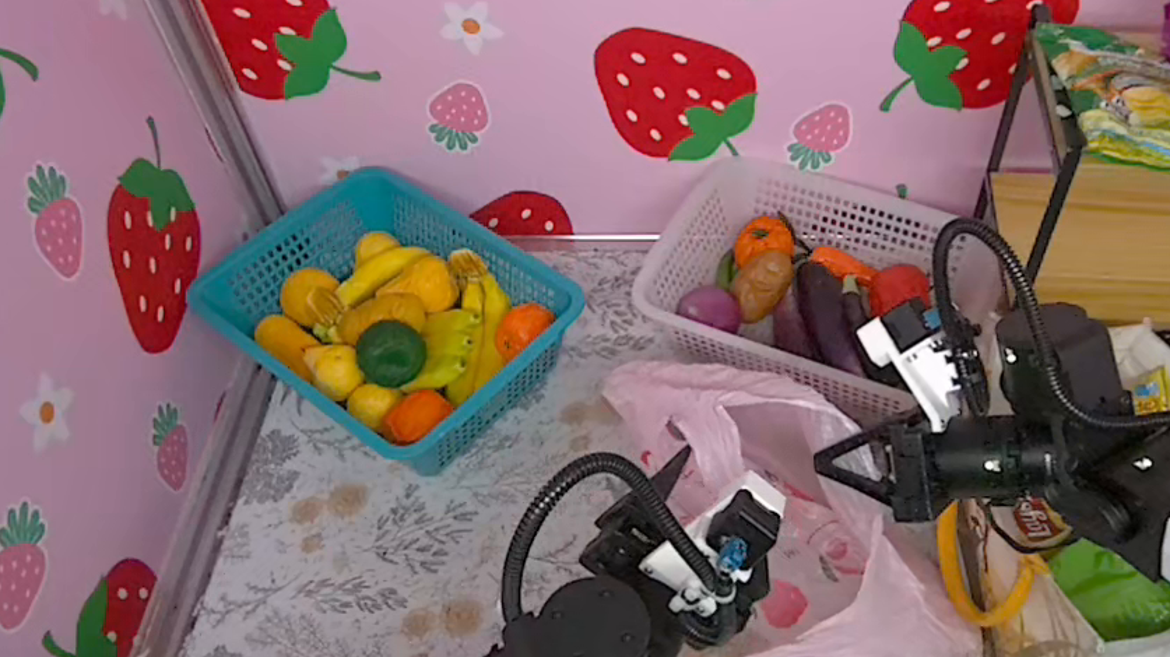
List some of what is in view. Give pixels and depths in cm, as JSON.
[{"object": "green lime", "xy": [392, 354], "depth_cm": 101.1}, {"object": "purple onion", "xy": [715, 306], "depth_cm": 111.3}, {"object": "brown potato", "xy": [763, 278], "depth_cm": 111.5}, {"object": "small orange pumpkin", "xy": [761, 235], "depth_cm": 117.5}, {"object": "green yellow snack bag", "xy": [1132, 109], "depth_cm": 80.0}]
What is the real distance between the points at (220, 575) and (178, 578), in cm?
7.7
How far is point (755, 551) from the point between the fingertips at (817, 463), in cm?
21.4
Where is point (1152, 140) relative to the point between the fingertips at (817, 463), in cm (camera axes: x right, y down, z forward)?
25.9, -24.6, 1.6
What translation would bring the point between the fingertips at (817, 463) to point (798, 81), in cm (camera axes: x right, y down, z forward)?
1.3, -37.6, 34.9
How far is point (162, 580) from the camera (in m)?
1.007
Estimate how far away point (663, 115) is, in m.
1.151
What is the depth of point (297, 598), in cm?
95.3
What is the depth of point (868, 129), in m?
1.167
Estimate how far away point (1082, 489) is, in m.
0.608
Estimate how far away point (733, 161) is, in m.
1.190
